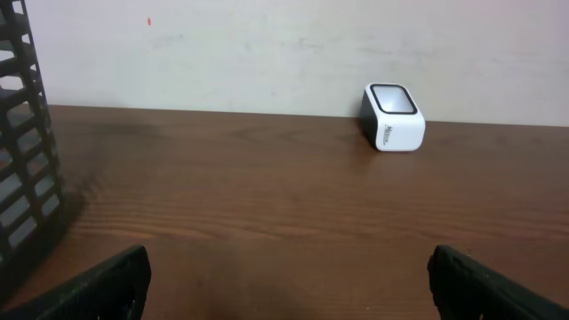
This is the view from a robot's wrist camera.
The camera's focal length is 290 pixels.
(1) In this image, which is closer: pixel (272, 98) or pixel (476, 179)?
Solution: Pixel (476, 179)
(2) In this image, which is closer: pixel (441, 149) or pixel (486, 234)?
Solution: Pixel (486, 234)
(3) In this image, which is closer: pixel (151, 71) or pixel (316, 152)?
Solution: Pixel (316, 152)
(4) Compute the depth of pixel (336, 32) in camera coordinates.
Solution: ~53.2 centimeters
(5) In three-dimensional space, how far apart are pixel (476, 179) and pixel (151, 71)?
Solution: ~60.8 centimeters
